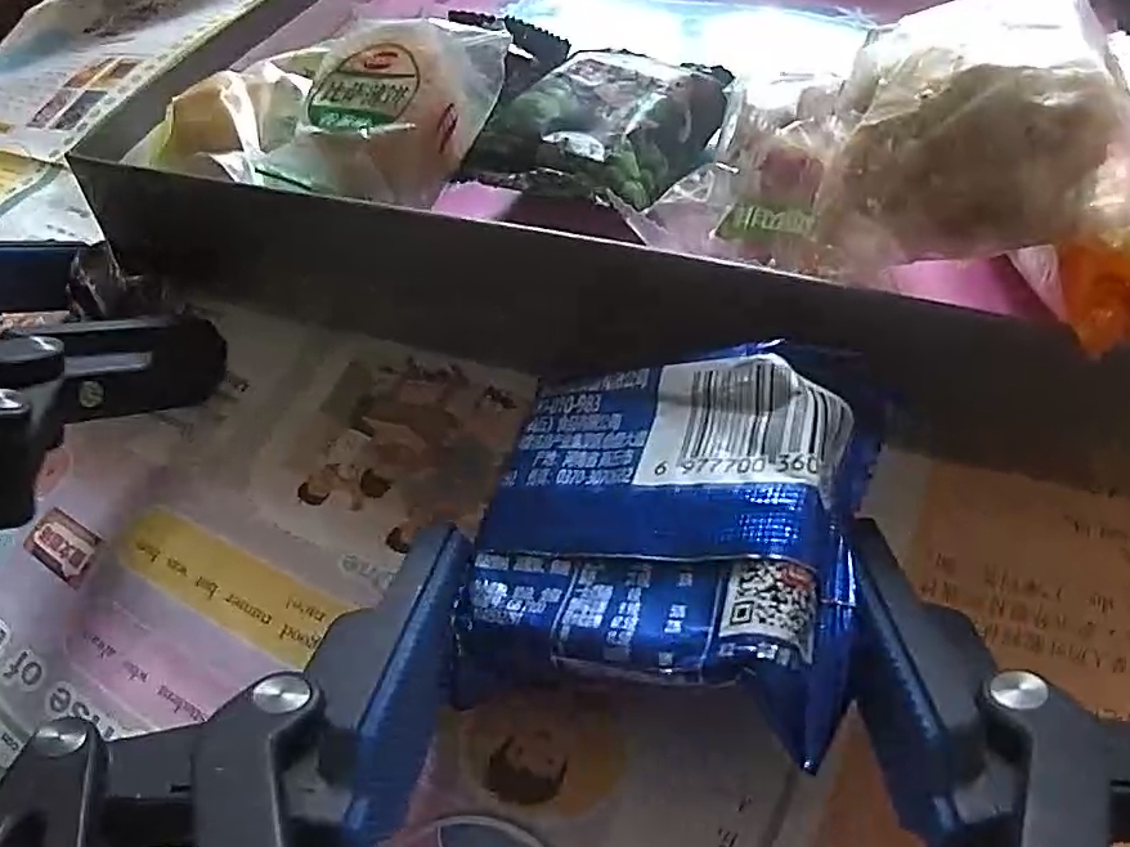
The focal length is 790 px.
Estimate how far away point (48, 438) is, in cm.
10.3
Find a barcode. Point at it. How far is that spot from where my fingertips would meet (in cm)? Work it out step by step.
Where the fingertips would meet: at (658, 553), depth ≈ 12.9 cm
Barcode: at (743, 418), depth ≈ 11.0 cm
Ahead = object depth - fingertip depth = 11.0 - 12.9 = -1.9 cm
Right of the fingertips ≈ 1.2 cm
Down from the fingertips ≈ -2.5 cm
Total distance = sqrt(ahead^2 + right^2 + down^2) = sqrt((-1.9)^2 + 1.2^2 + (-2.5)^2) = 3.4 cm
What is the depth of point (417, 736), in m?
0.083
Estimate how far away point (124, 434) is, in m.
0.149
